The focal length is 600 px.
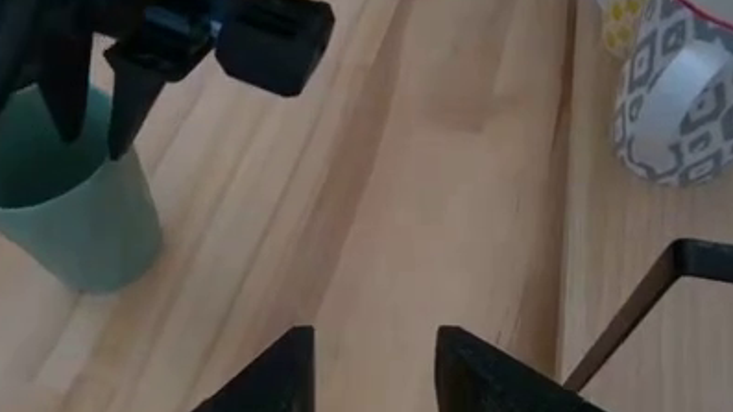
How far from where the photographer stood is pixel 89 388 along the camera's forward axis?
0.316 metres

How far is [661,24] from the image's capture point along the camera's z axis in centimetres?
27.5

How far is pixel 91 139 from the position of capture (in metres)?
0.333

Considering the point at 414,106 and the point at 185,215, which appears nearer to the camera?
the point at 185,215

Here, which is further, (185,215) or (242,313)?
(185,215)

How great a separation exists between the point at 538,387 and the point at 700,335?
0.248 metres

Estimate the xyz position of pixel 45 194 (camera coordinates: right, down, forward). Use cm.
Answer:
(-19.0, -0.7, 34.2)

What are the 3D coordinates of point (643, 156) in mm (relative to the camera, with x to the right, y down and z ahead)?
(144, -25, 324)

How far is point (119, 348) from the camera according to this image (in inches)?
13.00

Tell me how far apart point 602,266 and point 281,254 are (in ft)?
0.596

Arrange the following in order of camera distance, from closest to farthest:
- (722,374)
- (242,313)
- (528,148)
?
(722,374) → (242,313) → (528,148)

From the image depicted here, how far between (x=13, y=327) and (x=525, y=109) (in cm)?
36.3

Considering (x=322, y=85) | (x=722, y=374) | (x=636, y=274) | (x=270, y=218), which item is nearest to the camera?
(x=722, y=374)

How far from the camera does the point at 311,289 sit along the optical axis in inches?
13.86

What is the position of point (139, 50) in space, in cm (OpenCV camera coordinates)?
(-8.8, -6.0, 23.1)

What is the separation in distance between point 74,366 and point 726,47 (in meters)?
0.355

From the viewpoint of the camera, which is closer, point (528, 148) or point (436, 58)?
point (528, 148)

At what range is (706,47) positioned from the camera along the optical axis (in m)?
0.257

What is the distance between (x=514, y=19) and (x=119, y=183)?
0.339m

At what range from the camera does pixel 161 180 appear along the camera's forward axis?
0.403m

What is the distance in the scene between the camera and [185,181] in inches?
15.81

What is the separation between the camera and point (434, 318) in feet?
1.114

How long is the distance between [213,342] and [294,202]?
107mm
